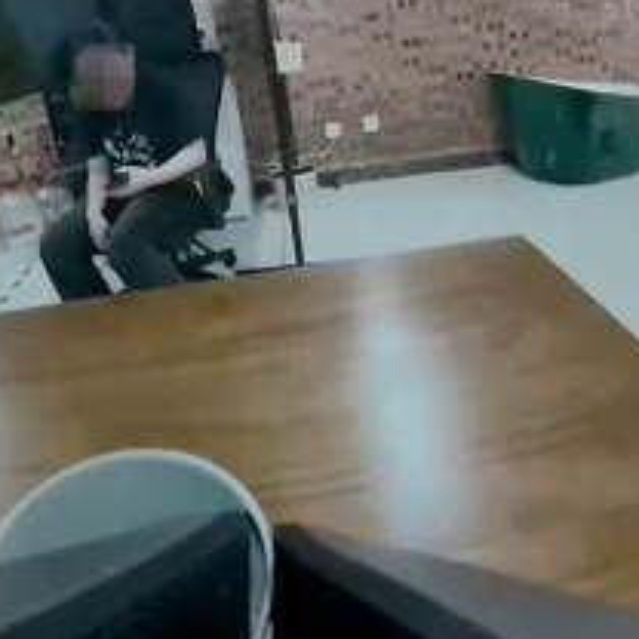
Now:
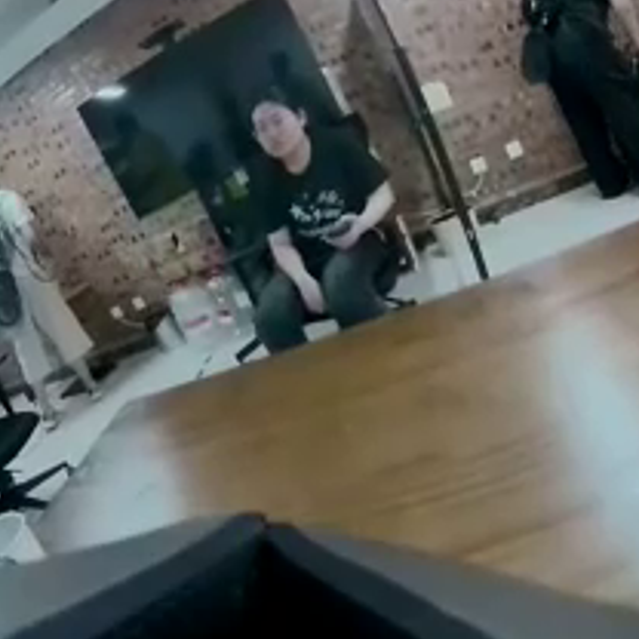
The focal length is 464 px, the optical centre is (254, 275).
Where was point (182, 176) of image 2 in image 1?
[35, 72]
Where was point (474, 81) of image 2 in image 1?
[349, 47]
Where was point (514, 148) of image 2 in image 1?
[370, 123]
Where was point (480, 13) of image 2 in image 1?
out of view
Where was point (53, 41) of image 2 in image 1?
out of view
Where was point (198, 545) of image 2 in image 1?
on the gripper
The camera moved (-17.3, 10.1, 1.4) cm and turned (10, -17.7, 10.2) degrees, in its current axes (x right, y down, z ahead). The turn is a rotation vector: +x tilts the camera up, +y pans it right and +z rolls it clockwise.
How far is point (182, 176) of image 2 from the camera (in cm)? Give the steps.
Same point in image 1: (35, 72)
Lens distortion: too large to triangulate
Estimated depth ≈ 238.0 cm
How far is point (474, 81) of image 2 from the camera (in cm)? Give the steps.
Same point in image 1: (349, 47)
Lens distortion: too large to triangulate
Estimated depth ≈ 261.1 cm
